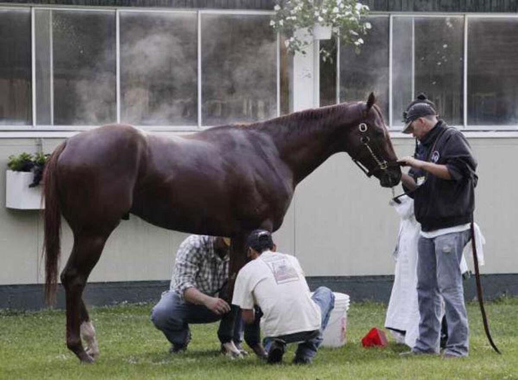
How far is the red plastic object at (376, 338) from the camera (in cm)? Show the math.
Opposite edges: (361, 340), (387, 340)
Physical size ≈ 23.4 cm
Apparent size = 387 - 361 = 26 px
Focal length ≈ 2180 px
Distance from the camera = focal length × physical size / apparent size = 2180 × 23.4 / 26 = 1962.0 cm
